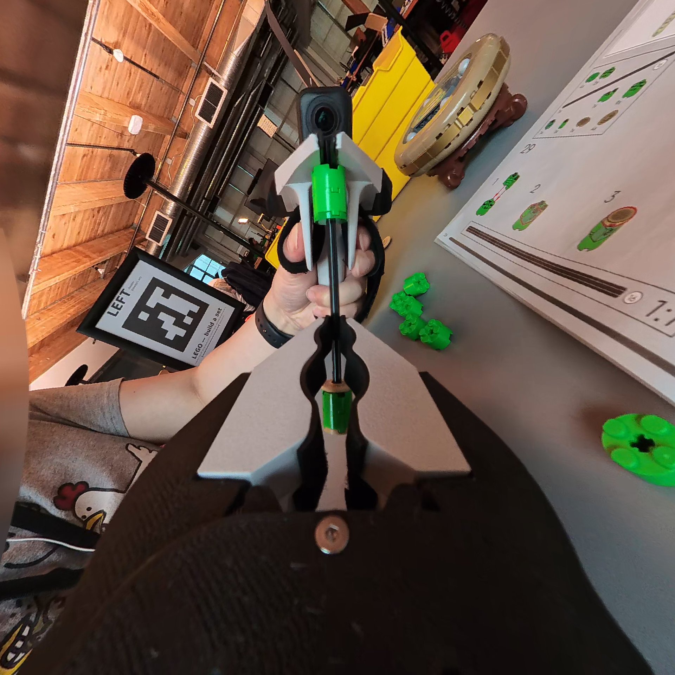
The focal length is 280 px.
* **the thin black axle at <334, 277> observed depth:** 13 centimetres
* **line length the open instruction booklet at <584, 182> to the thin black axle at <334, 277>:** 13 centimetres
* **Euclidean point <169, 359>–the green round plate at <639, 451>:** 86 centimetres
* **more remote of the green round plate at <639, 451> and point <346, 160>:** Point <346, 160>
